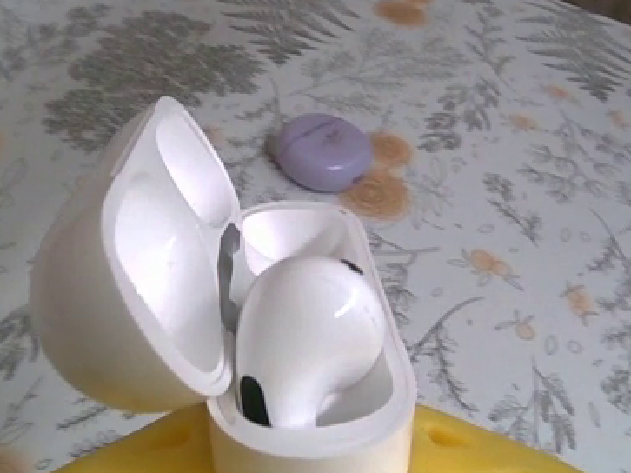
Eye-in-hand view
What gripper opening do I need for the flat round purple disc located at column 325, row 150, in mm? 49mm.
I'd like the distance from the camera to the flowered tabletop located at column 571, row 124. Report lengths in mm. 440mm.
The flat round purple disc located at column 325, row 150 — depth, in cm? 34cm.
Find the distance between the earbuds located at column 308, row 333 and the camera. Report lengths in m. 0.07m.
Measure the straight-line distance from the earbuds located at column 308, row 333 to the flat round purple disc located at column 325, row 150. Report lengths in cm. 28cm.
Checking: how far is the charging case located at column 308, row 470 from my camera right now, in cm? 6cm.
